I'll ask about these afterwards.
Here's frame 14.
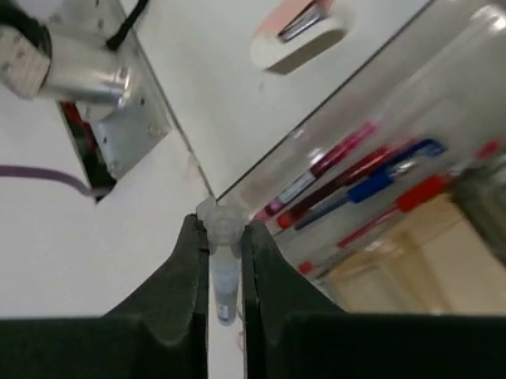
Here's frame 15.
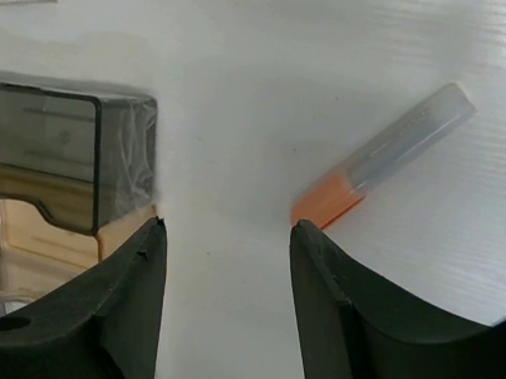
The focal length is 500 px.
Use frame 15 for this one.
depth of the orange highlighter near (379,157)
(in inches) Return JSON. {"estimate_in": 10.7}
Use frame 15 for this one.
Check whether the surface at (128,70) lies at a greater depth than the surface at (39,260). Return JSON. {"estimate": false}
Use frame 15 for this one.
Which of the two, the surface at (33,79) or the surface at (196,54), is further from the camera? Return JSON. {"estimate": "surface at (33,79)"}
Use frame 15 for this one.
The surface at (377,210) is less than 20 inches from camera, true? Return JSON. {"estimate": true}
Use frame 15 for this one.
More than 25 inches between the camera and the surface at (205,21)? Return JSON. {"estimate": false}
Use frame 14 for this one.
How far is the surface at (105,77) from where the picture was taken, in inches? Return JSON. {"estimate_in": 16.6}
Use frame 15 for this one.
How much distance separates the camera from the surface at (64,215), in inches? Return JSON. {"estimate_in": 12.0}
